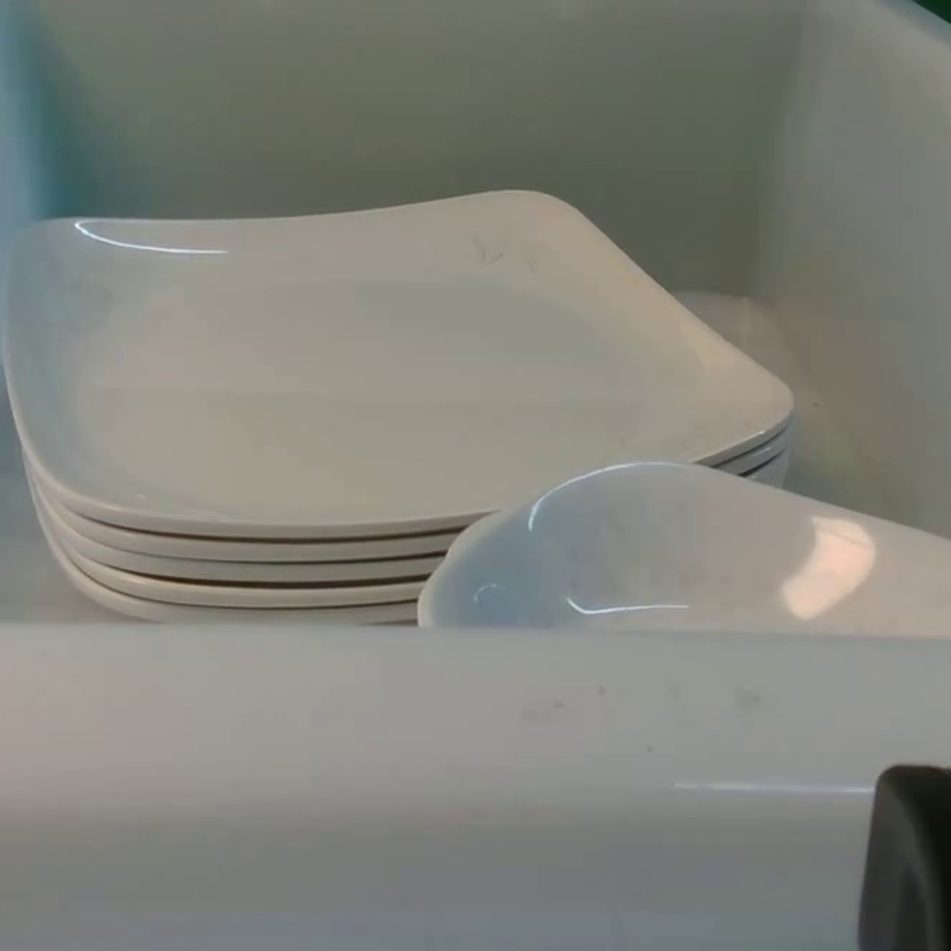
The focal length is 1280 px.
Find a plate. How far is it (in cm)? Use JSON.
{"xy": [438, 337], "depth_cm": 46.9}
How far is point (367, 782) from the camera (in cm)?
12.9
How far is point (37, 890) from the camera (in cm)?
12.8
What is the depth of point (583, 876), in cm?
13.2
